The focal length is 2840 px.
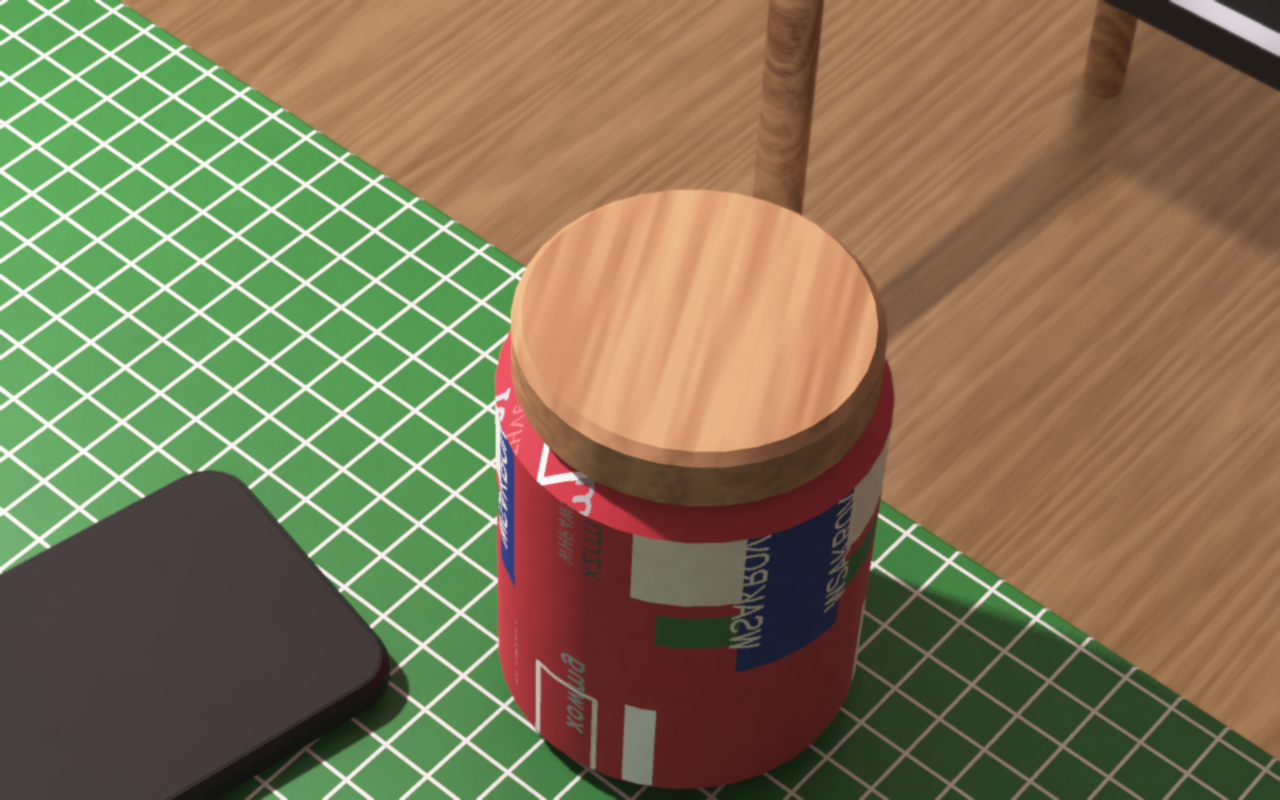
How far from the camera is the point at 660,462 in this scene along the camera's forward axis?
50.6 centimetres

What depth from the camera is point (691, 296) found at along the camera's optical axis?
531 mm

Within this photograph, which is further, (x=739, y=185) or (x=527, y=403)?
(x=739, y=185)

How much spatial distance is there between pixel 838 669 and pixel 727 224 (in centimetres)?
9.7

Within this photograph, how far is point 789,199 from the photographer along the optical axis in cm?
153.6

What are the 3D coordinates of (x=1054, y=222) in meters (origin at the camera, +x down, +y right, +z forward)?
(-0.113, 0.263, 1.802)

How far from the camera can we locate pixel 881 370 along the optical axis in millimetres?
524

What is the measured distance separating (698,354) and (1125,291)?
1278 mm

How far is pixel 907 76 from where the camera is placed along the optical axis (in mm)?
1888

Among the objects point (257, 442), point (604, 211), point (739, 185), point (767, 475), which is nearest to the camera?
point (767, 475)

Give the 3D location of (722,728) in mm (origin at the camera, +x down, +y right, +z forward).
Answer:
(65, 16, 564)

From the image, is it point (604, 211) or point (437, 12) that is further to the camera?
point (437, 12)

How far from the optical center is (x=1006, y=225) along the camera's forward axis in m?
1.80

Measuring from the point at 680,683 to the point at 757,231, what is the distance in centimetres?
8.9

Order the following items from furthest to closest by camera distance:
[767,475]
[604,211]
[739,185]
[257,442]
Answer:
[739,185] → [257,442] → [604,211] → [767,475]

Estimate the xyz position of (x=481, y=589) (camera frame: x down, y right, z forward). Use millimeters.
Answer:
(41, -35, 618)

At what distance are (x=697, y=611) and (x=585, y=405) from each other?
4.9 cm

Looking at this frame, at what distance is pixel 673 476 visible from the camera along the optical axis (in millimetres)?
508

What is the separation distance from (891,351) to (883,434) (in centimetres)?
119.5

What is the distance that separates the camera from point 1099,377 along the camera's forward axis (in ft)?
5.63

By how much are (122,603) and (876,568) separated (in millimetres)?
164

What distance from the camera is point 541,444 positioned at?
0.53 m

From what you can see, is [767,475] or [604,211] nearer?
[767,475]
